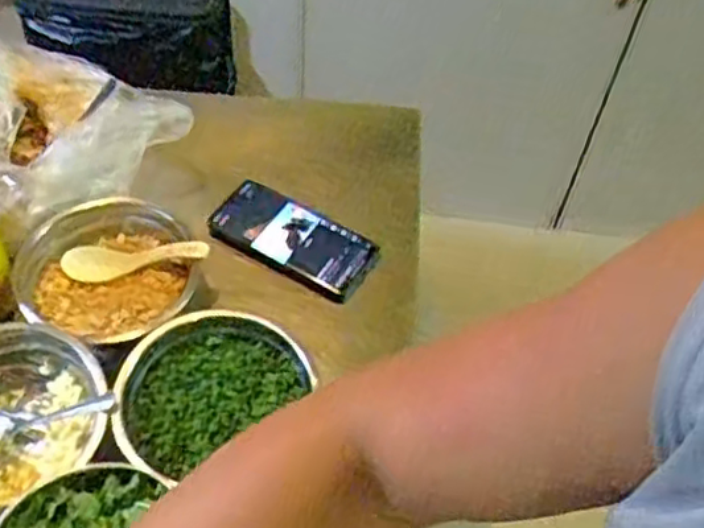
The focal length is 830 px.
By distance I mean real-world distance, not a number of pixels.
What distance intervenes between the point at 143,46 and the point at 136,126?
1003 mm

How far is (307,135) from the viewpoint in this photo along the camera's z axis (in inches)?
36.66

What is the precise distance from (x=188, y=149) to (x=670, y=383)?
705 mm

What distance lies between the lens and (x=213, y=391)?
0.67m

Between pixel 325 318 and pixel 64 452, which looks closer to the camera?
pixel 64 452

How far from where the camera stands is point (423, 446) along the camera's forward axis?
0.40m

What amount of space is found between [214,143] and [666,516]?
2.374ft

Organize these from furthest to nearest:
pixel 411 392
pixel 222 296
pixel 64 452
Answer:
pixel 222 296 > pixel 64 452 > pixel 411 392

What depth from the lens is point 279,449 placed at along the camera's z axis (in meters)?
0.41

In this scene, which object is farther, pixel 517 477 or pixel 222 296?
pixel 222 296

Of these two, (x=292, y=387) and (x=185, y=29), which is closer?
(x=292, y=387)

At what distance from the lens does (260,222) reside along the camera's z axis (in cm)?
84.0

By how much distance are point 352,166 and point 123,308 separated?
31.8cm

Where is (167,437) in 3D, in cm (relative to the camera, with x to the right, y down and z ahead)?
(-14.7, 13.8, 65.5)

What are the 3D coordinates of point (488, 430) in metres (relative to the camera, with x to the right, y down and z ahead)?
(0.062, 0.076, 0.388)

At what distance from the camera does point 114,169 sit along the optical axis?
2.705 feet

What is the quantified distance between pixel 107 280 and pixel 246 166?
0.25 metres

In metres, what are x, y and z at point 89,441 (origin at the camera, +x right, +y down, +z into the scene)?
(-0.208, 0.140, 0.649)

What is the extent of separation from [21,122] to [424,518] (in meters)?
0.66

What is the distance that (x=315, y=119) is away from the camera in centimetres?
94.5

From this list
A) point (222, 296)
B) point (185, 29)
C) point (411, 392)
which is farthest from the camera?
point (185, 29)

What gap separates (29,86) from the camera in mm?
873

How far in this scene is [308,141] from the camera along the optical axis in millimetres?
928
